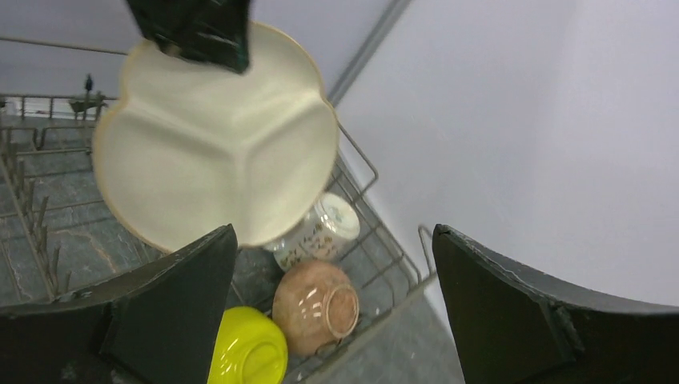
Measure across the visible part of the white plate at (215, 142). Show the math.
Physical span ≈ 20.8 cm
Edges: (93, 160), (336, 121)
Apparent span = √((336 - 93)² + (160 - 121)²) = 246 px
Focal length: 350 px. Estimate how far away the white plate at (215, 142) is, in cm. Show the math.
Distance = focal length × physical span / apparent span = 350 × 20.8 / 246 = 29.6 cm
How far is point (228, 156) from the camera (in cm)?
29.7
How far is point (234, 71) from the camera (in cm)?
28.7
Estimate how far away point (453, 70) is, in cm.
70.2
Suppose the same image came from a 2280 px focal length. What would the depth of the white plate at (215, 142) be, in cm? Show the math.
Distance = focal length × physical span / apparent span = 2280 × 20.8 / 246 = 192.8 cm
